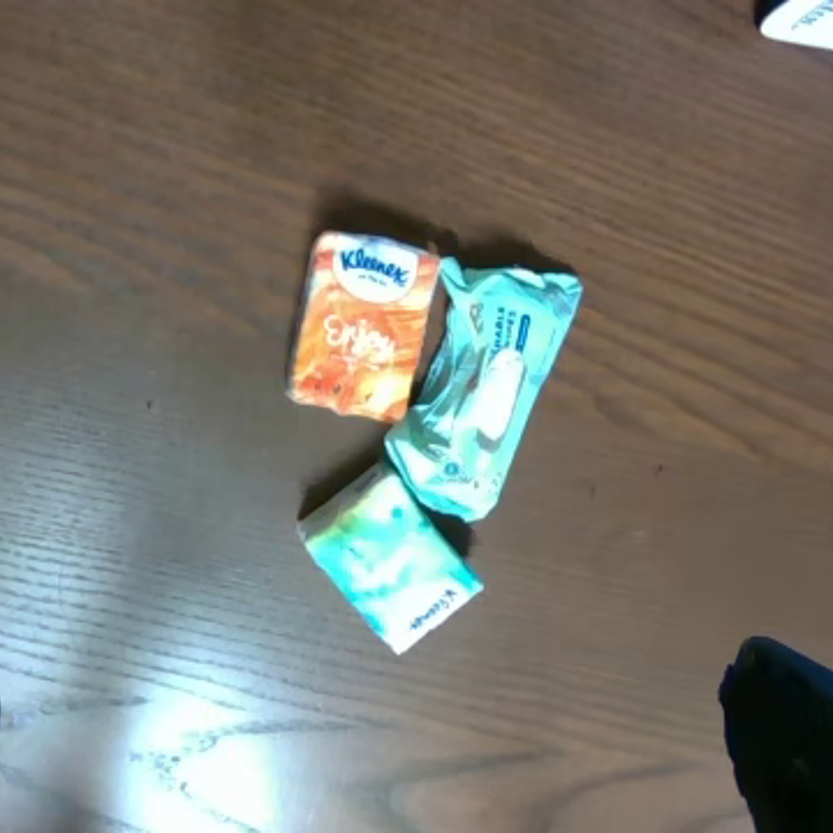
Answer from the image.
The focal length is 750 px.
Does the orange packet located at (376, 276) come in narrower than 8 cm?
Yes.
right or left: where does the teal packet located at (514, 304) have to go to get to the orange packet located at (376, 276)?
left
